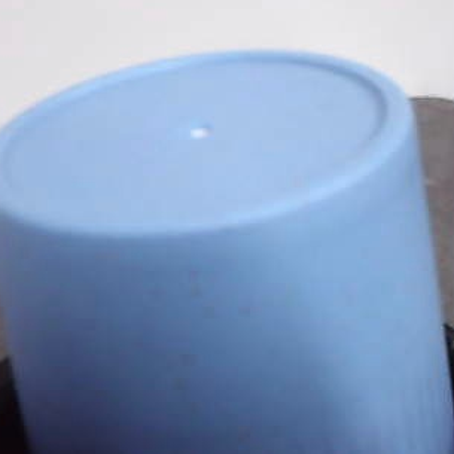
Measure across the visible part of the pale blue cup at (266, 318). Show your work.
Real span ≈ 5.8 cm
Edge pixels: (9, 351), (439, 297)
Span in the image = √((439 - 9)² + (351 - 297)²) = 433 px
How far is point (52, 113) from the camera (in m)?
0.10
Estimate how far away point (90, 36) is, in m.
0.61
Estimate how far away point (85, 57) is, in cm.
61.3
